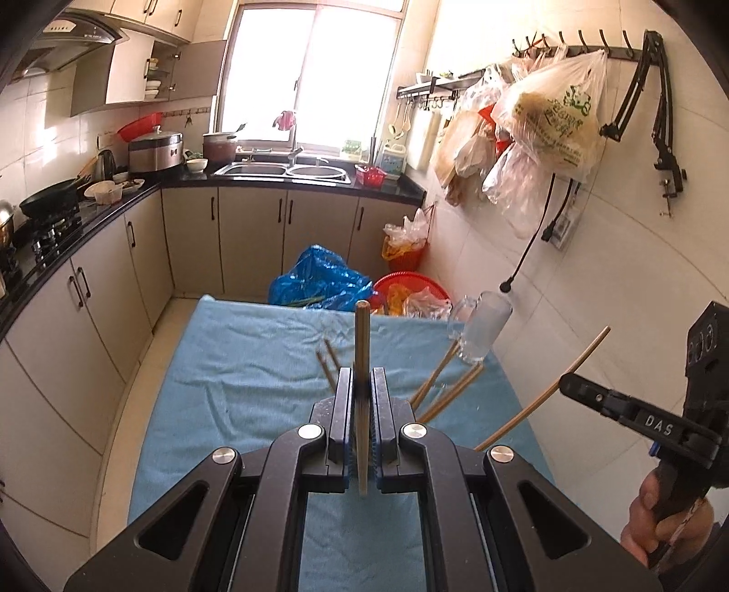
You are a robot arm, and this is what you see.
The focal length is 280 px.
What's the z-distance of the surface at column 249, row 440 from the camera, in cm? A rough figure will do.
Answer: I'd estimate 36 centimeters.
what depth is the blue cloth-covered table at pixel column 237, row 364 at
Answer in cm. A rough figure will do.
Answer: Maybe 46 centimeters.
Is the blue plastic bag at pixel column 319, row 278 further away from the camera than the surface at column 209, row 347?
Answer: yes
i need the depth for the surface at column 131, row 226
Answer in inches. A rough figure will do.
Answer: It's roughly 36 inches from the lens.
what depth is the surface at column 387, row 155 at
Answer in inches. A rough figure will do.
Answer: Roughly 63 inches.
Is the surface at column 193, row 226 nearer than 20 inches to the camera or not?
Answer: no
